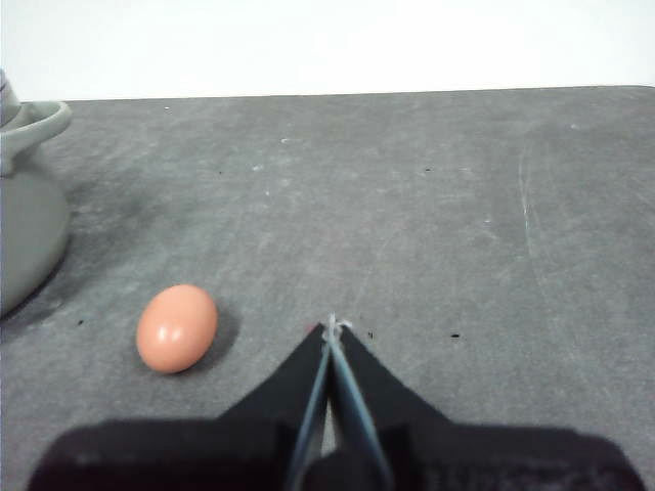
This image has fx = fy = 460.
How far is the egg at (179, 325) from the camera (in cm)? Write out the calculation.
True size ~ 5.3 cm
Opposite edges: (144, 361), (210, 295)
Size in pixels = sqrt((210 - 144)**2 + (361 - 295)**2) = 93 px
Depth = focal length * true size / size in pixels = 460 * 5.3 / 93 = 26.2 cm
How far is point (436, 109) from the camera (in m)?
0.643
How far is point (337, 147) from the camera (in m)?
0.548
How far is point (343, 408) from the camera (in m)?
0.102
